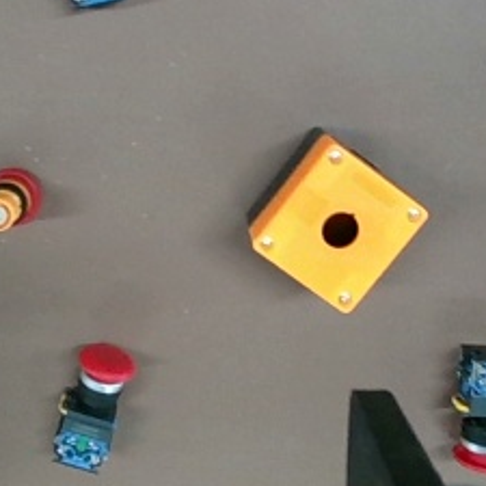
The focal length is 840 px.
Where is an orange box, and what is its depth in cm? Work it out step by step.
Location: (331, 221)
Opposite edges: (292, 276), (373, 169)
Span in pixels = √((373 - 292)² + (276 - 169)²) = 134 px
Actual span ≈ 7.7 cm
Distance from the camera = focal length · actual span / span in pixels = 840 · 7.7 / 134 = 48.3 cm
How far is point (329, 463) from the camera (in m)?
0.579
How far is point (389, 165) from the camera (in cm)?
54.1
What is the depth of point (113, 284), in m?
0.557
